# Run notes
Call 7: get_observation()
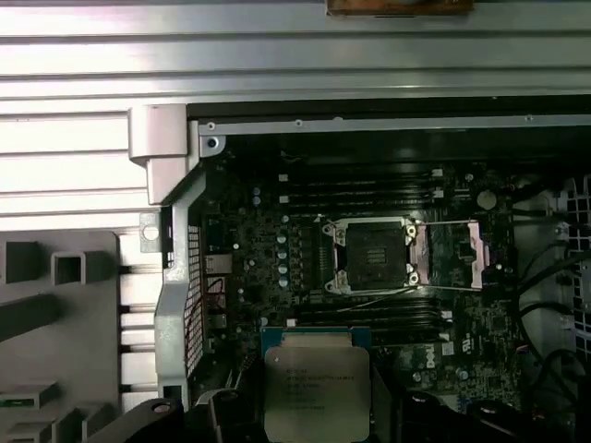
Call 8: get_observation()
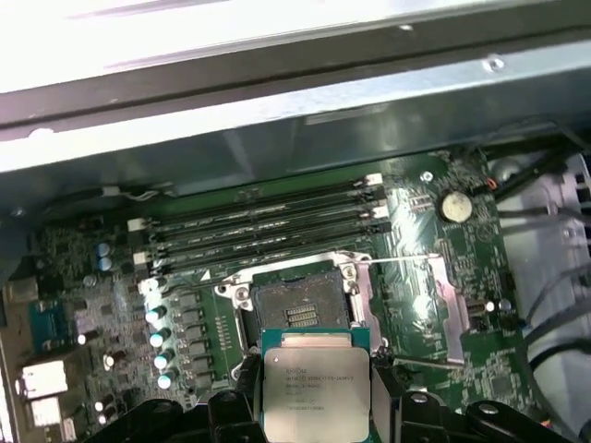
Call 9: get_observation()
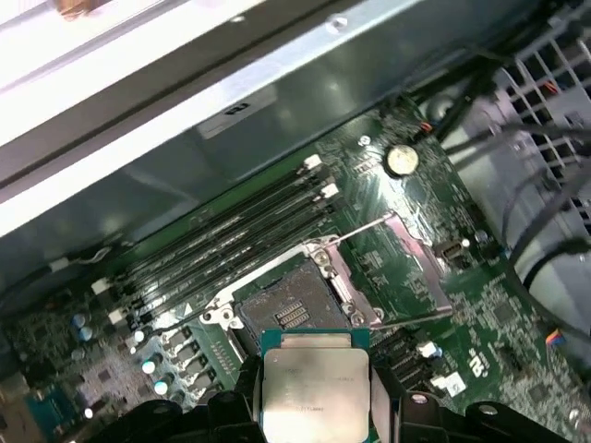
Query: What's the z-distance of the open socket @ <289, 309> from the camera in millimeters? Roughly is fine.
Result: 236 mm
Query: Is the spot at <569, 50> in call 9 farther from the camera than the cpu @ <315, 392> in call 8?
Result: Yep
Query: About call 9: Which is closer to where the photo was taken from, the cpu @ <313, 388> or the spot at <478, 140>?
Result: The cpu @ <313, 388>
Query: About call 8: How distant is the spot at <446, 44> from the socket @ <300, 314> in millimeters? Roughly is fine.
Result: 182 mm
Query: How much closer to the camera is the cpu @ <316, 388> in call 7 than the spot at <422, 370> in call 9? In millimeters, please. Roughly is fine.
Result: 82 mm
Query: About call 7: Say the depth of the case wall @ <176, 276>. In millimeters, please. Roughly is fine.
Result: 218 mm
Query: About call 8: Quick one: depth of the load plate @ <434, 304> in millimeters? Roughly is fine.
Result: 244 mm
